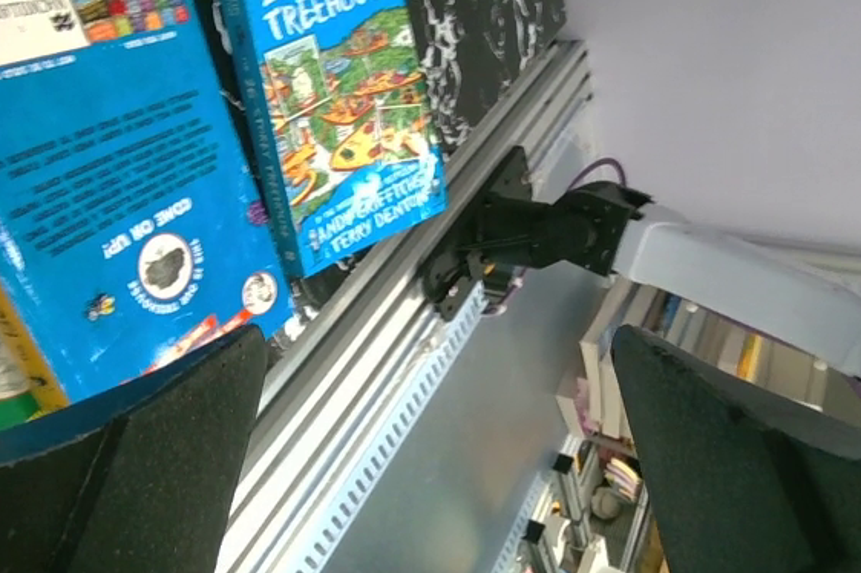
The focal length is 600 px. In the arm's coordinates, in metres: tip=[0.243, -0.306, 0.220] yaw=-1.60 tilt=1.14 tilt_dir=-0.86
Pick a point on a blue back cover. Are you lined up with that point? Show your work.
Blue back cover: pixel (109, 206)
Going straight down, the gripper lands at: (90, 254)
Error right in the image: about 0.011 m
Error up in the image: about 0.017 m
Image right, in the arm's axes = (cos(yaw), sin(yaw)) = (cos(-1.60), sin(-1.60)) = (-0.029, -1.000)
Image up, in the arm's axes = (-sin(yaw), cos(yaw)) = (1.000, -0.029)
Move = error right * image right + error up * image up = 0.011 * (-0.029, -1.000) + 0.017 * (1.000, -0.029) = (0.017, -0.011) m
Goal = tip + move = (0.243, -0.306) + (0.017, -0.011) = (0.260, -0.317) m
Length of the move = sqrt(0.017^2 + (-0.011)^2) = 0.02025 m
Lined up (within 0.02 m)? 0.02025 >= 0.02, so no
